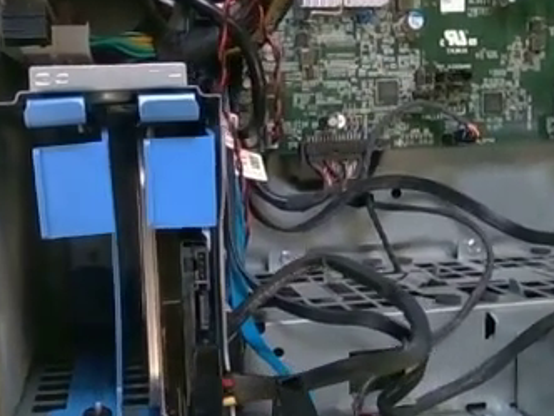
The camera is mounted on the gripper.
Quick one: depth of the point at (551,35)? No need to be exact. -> Roughly 37 centimeters.
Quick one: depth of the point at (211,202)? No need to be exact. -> Roughly 19 centimeters.
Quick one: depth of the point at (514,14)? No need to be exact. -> Roughly 36 centimeters.
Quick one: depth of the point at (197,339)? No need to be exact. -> Roughly 20 centimeters.
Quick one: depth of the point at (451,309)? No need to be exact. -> Roughly 28 centimeters.
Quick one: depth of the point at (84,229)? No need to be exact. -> Roughly 18 centimeters.
